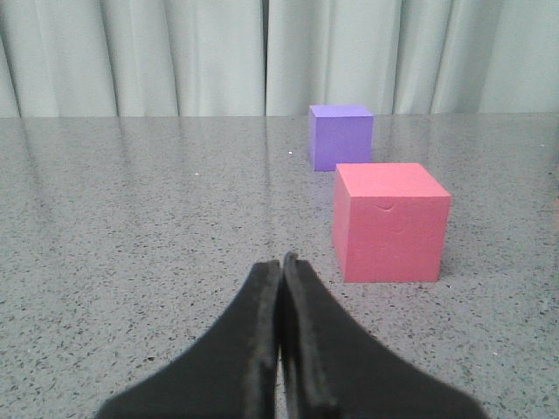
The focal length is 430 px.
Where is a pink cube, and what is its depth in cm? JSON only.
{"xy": [390, 205], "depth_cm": 25.1}
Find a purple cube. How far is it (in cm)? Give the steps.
Location: (341, 128)
Opposite edges: (309, 137), (371, 137)
Span in pixels = 371 − 309 = 62 px
Physical span ≈ 6.5 cm
Depth = focal length × physical span ÷ span in pixels = 430 × 6.5 ÷ 62 = 45.1 cm
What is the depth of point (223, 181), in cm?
43.8
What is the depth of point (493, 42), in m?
0.693
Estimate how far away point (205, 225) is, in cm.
34.6
